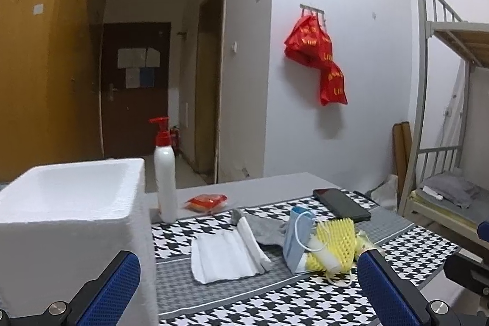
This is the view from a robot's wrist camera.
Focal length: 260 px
Getting the grey cloth at pixel (459, 191) to the light blue pouch means moving it which way on screen, right or left?
Options: left | right
Answer: left
Horizontal direction for moving the grey cloth at pixel (459, 191) to the white foam box at pixel (51, 231)? (left/right)
Options: right | left
Answer: left
Going from the light blue pouch at pixel (301, 220) to the white cloth at pixel (233, 254), what are the camera-frame left/right, up/down and forward/back distances?
Options: left 9.6 cm, down 6.4 cm, forward 5.2 cm | left 9.6 cm, up 6.4 cm, forward 5.2 cm | right 9.6 cm, up 6.4 cm, forward 5.2 cm | right 9.6 cm, down 6.4 cm, forward 5.2 cm
Answer: left 9.6 cm, down 6.4 cm, forward 5.2 cm
To get the white foam box at pixel (51, 231) over to the white cloth at pixel (233, 254), would it have to move closer to the camera or farther from the camera?
Options: closer | farther
Answer: farther
If a person carried the grey cloth at pixel (459, 191) to the white foam box at pixel (51, 231), would they be moving it farther from the camera or closer to the camera?
Options: farther | closer
Answer: closer
Is the white cloth at pixel (233, 254) narrow enough to go between the gripper's fingers at their full opening of 19 cm?
Options: No | Yes
Answer: Yes
